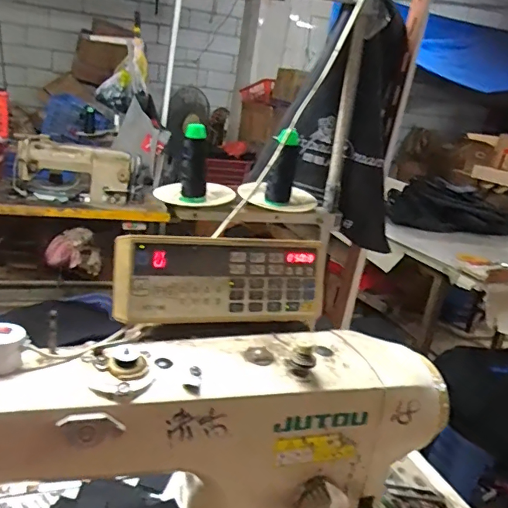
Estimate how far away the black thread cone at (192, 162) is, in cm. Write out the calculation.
Edges: (194, 122), (193, 202)
Real size: about 11.9 cm
Size in pixels = sqrt((194 - 193)^2 + (202 - 122)^2) = 80 px
Focal length: about 460 px
Distance from the camera = focal length * real size / size in pixels = 460 * 11.9 / 80 = 68.4 cm
